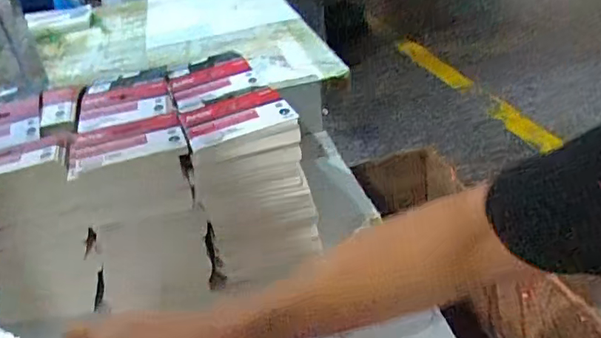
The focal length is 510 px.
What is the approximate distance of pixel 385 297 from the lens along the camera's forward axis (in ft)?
1.192

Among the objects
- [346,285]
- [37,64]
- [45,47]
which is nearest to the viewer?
[346,285]

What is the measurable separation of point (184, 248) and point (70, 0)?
1083 millimetres

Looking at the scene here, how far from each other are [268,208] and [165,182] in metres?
0.101

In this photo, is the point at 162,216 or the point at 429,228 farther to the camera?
the point at 162,216

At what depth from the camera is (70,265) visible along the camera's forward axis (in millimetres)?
468

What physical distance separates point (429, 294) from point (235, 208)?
0.193 meters

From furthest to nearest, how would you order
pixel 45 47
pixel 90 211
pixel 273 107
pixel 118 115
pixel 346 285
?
pixel 45 47 → pixel 118 115 → pixel 273 107 → pixel 90 211 → pixel 346 285

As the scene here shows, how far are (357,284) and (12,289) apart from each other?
32.8 cm

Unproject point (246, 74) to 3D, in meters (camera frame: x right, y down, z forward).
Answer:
(-0.065, -0.112, 0.602)

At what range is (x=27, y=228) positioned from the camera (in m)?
0.440

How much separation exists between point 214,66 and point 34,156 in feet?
0.824

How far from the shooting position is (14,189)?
422mm

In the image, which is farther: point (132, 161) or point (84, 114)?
point (84, 114)

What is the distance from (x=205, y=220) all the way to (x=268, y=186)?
0.222 feet

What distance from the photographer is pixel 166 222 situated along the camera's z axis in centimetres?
46.9

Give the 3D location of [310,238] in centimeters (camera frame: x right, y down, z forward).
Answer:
(0.9, 7.0, 51.7)

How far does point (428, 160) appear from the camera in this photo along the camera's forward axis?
87.6 centimetres

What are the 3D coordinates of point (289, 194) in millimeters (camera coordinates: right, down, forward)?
(-12, 25, 489)

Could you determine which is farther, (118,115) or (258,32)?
(258,32)

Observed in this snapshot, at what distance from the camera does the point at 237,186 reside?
47.3 centimetres

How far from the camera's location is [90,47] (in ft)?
3.430

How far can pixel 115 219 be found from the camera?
454 mm
